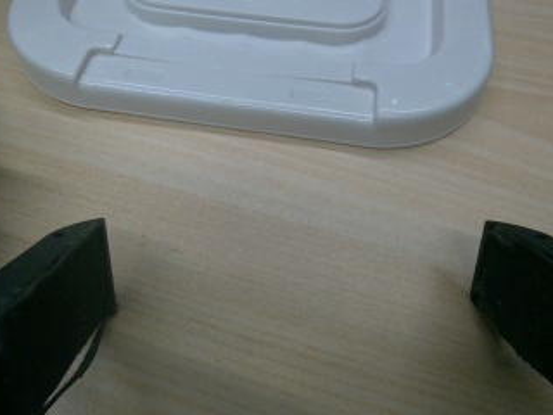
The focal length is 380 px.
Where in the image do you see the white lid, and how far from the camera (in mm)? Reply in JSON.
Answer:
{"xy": [256, 59], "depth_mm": 129}

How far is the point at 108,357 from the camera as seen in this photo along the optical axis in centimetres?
8.9

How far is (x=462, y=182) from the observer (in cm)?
11.5

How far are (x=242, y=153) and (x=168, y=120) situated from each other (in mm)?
28

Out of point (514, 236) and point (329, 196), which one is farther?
point (329, 196)

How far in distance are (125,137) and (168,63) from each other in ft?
0.09

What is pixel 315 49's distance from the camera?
0.13m

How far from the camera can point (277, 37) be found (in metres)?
0.13

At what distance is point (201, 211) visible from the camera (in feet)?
0.35

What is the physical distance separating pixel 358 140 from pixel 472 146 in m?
0.04

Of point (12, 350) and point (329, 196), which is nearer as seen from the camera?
point (12, 350)

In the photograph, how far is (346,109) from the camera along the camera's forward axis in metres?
0.11

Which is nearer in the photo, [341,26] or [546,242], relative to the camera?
[546,242]

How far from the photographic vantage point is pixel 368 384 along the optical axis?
8.9 cm

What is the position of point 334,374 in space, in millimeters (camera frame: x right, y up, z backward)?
(14, -39, -89)

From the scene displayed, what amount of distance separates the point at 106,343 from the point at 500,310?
0.09 metres

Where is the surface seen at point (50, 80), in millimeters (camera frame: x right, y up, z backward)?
(-73, 41, -117)

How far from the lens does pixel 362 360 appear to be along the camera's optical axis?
0.298ft
